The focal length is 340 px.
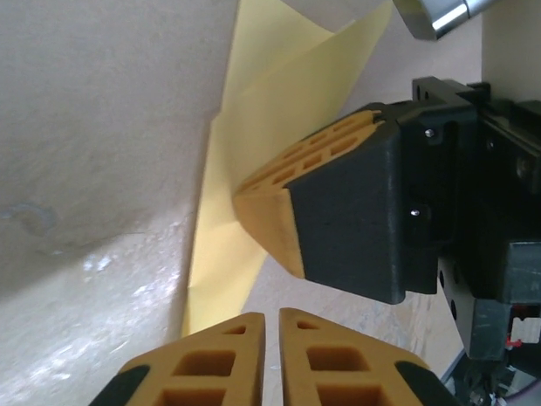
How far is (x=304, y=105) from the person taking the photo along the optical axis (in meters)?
0.16

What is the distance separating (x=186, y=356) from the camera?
0.07 m

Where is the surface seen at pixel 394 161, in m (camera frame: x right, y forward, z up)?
(0.036, 0.099, 0.012)

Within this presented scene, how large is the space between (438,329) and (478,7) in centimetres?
26.2

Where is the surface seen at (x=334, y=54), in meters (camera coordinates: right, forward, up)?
(0.032, 0.168, 0.074)

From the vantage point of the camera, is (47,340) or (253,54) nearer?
(47,340)

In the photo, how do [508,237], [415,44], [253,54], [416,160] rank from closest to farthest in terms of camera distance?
[508,237]
[416,160]
[253,54]
[415,44]

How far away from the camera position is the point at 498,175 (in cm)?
9.3

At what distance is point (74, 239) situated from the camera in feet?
0.37

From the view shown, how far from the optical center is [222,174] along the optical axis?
0.14 m

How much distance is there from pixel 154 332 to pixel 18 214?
65 mm

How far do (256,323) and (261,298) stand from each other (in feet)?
0.27

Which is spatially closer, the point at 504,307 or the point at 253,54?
the point at 504,307

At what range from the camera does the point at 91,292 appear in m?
0.12

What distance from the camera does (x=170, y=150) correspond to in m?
0.13

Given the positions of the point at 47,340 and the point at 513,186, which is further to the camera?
the point at 47,340

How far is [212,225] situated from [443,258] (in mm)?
88

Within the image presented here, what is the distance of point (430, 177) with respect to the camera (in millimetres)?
104

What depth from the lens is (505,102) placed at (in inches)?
4.28

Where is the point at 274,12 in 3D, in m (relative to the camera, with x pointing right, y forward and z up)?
(0.002, 0.144, 0.082)

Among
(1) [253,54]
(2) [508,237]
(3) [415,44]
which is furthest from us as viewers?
(3) [415,44]

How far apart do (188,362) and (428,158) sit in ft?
0.28
